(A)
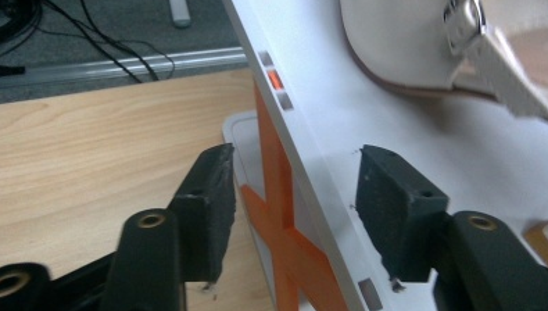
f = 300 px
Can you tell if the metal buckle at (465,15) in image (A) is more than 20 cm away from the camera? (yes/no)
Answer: No
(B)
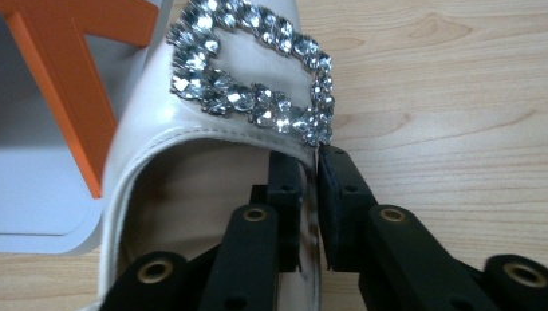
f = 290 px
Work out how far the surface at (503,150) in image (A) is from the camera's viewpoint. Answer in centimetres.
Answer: 14.1 cm
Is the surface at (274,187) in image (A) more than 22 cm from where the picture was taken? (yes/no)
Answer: No
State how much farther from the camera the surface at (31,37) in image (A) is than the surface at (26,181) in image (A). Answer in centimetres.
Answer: 87.3 cm
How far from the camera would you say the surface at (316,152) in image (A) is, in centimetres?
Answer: 12.3 cm
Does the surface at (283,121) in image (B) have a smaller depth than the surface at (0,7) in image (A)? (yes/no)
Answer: Yes
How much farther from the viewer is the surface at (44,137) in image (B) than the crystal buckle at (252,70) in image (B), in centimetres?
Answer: 9.4 cm
